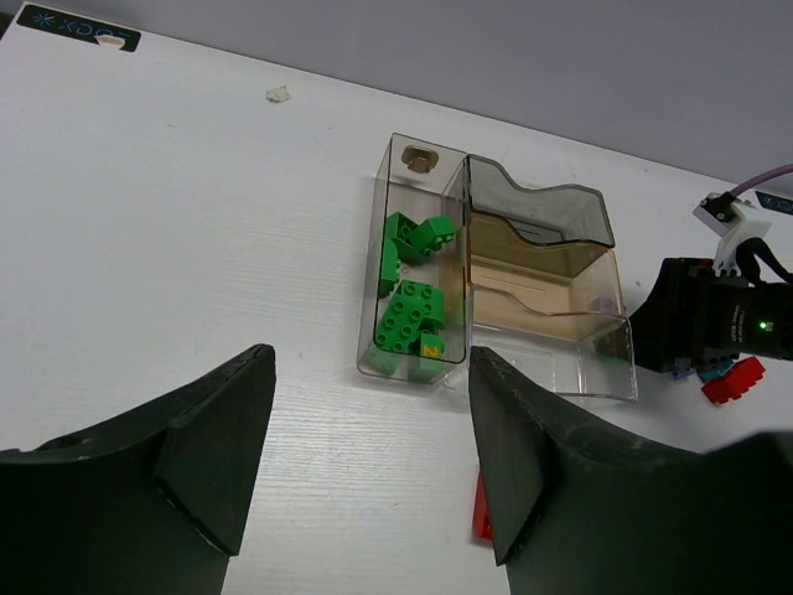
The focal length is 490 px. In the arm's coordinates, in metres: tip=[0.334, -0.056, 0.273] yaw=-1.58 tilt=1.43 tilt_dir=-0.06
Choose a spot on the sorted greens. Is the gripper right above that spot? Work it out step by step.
Sorted greens: pixel (415, 304)
Where the gripper would land: (275, 493)
Offset right in the picture ≈ 0.099 m
Offset up in the picture ≈ 0.154 m
Picture right, in the arm's axes = (cos(yaw), sin(yaw)) = (cos(-1.58), sin(-1.58)) = (-0.009, -1.000)
Picture up, in the arm's axes = (-sin(yaw), cos(yaw)) = (1.000, -0.009)
Move = offset right * picture right + offset up * picture up = 0.099 * (-0.009, -1.000) + 0.154 * (1.000, -0.009) = (0.153, -0.100) m
Goal = tip + move = (0.334, -0.056) + (0.153, -0.100) = (0.487, -0.156) m
Distance to move = sqrt(0.153^2 + (-0.100)^2) = 0.183 m
Lined up (within 0.02 m)? 0.183 >= 0.02, so no
